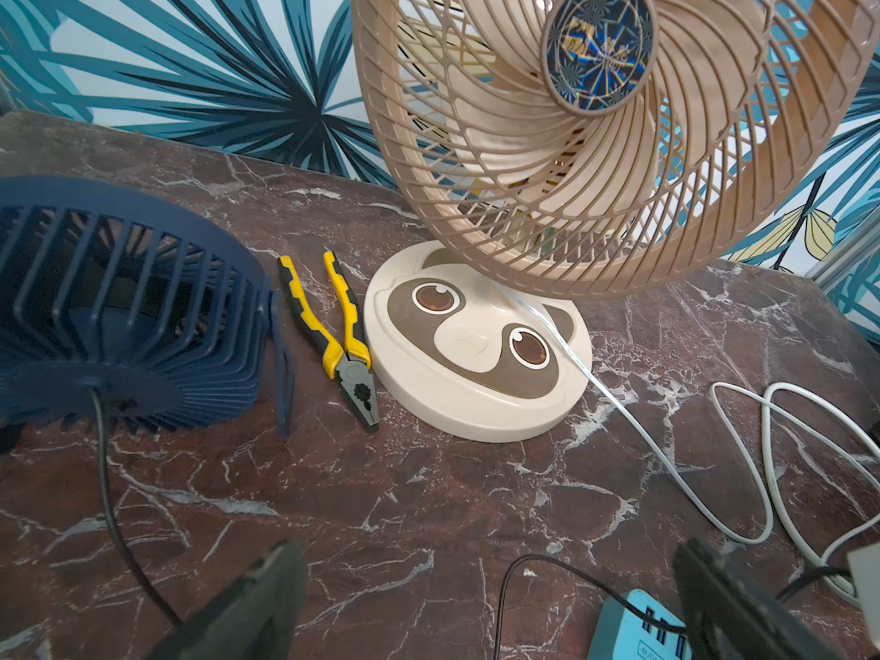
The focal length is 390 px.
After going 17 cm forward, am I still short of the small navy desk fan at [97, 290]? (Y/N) N.
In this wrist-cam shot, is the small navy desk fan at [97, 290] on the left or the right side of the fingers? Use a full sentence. To line up with the small navy desk fan at [97, 290], the gripper must shift left.
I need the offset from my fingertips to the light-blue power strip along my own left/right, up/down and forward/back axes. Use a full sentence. Using the gripper's own axes, the move from the fingertips to the light-blue power strip is 8.1 cm to the right, 15.9 cm down and 5.6 cm forward.
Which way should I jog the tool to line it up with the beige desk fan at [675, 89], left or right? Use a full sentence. From the hand's current position, the beige desk fan at [675, 89] is to the right.
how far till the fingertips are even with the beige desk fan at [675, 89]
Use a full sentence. The along-axis distance from the fingertips to the beige desk fan at [675, 89] works out to 16.1 cm.
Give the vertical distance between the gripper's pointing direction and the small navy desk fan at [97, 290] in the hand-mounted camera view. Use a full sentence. To line the gripper up with the small navy desk fan at [97, 290] in its own frame, it must move 3.3 cm up.
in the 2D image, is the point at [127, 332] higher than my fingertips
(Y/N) Y.
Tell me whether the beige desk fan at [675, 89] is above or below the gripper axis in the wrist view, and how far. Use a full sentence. To line the gripper up with the beige desk fan at [675, 89] in its own frame, it must move 10.4 cm up.
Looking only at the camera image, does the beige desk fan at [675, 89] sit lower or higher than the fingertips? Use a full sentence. In the camera image, the beige desk fan at [675, 89] appears higher than the fingertips.
